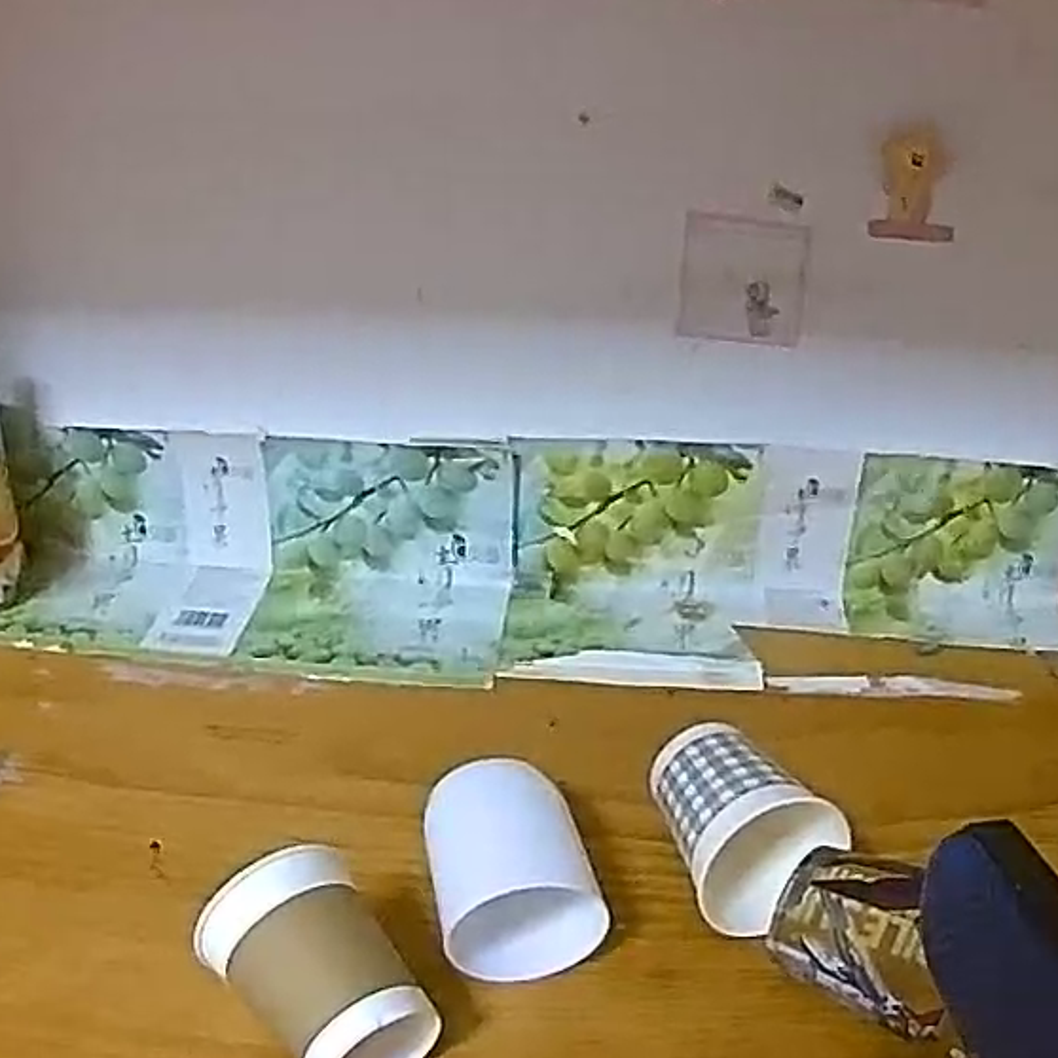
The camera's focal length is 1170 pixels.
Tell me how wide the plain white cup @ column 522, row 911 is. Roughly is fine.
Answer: About 6 centimeters
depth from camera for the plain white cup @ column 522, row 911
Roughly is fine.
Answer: About 45 centimeters
